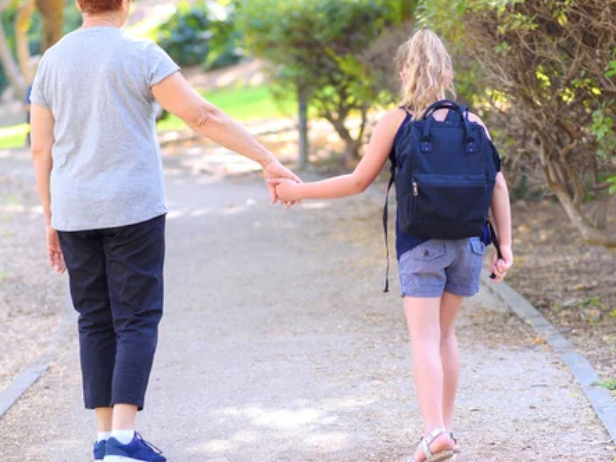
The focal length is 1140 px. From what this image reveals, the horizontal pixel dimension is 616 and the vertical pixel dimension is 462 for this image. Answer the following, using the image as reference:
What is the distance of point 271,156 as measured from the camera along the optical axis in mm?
4841

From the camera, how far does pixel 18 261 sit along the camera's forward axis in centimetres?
1039

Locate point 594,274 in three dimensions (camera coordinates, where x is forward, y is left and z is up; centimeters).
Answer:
(896, -226, -34)

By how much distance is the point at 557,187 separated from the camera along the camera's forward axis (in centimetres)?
743

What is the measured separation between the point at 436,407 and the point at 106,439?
4.54ft

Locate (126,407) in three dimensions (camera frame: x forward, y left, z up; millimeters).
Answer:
(4599, 729, -709)

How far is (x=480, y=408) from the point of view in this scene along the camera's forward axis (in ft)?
18.0

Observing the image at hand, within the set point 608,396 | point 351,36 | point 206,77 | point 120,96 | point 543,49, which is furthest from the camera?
point 206,77

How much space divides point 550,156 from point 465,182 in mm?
3165

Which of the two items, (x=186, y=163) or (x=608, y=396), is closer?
(x=608, y=396)

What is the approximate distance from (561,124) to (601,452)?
2785 millimetres

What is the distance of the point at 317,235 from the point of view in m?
11.1

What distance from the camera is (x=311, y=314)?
7.91 metres

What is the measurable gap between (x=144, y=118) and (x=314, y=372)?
7.46 feet

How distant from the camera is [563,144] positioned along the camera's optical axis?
7.20 meters

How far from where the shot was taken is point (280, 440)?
5118 millimetres

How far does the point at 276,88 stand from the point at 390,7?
280 cm

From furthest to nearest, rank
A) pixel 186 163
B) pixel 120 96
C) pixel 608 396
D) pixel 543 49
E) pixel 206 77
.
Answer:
pixel 206 77, pixel 186 163, pixel 543 49, pixel 608 396, pixel 120 96

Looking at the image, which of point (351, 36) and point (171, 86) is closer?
point (171, 86)

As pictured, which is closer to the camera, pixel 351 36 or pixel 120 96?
pixel 120 96

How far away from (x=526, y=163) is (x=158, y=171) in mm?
4273

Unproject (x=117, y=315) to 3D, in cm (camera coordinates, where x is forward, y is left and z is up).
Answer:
(462, 77, -34)

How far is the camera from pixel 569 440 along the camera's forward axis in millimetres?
4949
